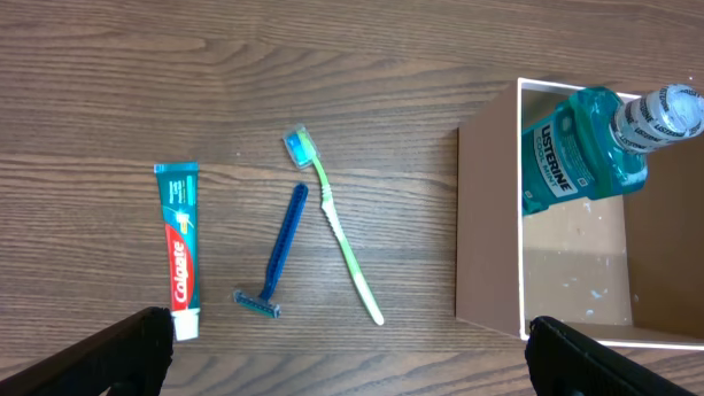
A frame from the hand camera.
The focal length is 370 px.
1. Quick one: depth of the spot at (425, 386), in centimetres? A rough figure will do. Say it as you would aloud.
Thirty-two centimetres
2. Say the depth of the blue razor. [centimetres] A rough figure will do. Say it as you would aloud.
Thirty-two centimetres
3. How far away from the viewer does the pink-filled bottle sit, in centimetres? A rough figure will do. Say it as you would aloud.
Pink-filled bottle not visible
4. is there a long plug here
No
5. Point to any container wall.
(488, 230)
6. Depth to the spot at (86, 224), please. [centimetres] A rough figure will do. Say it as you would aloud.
Thirty centimetres
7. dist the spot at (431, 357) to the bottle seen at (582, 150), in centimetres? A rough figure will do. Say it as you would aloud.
Twenty-one centimetres
